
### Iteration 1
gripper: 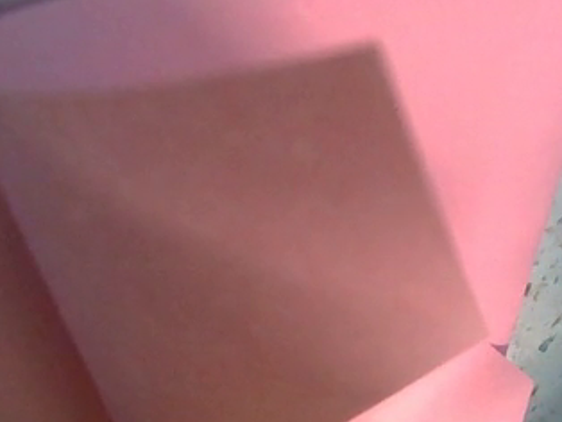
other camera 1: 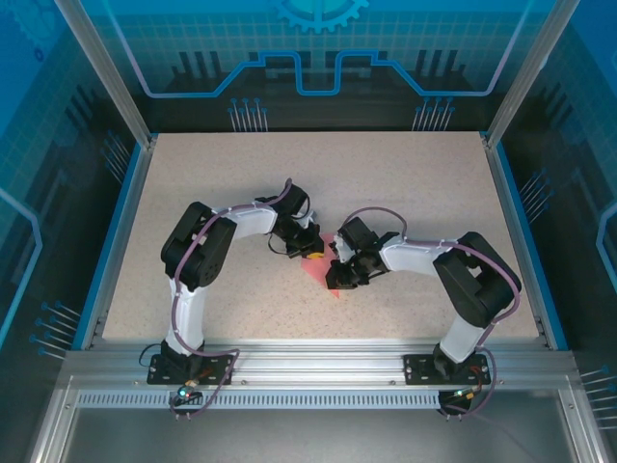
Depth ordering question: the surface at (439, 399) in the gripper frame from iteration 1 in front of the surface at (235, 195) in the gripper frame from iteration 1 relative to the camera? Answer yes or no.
no
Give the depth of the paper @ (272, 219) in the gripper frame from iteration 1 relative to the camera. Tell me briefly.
Roughly 6.5 centimetres.

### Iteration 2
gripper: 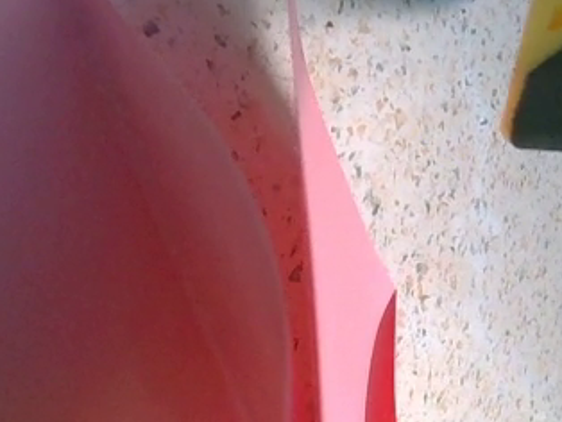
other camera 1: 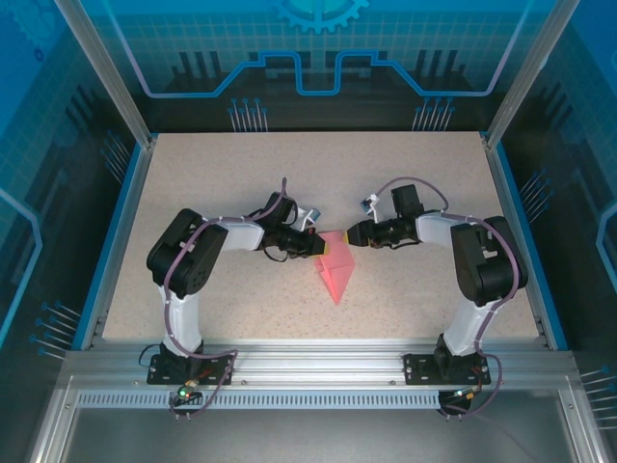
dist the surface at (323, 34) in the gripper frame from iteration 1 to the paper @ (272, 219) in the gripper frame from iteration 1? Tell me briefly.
Around 1.7 centimetres.
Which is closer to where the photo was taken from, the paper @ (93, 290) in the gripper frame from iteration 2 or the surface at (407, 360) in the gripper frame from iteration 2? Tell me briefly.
The paper @ (93, 290) in the gripper frame from iteration 2 sits closer.
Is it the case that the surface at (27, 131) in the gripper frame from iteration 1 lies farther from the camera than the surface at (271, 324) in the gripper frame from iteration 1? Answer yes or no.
no
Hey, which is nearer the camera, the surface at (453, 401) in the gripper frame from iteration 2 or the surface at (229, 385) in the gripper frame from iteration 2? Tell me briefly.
The surface at (229, 385) in the gripper frame from iteration 2 is in front.
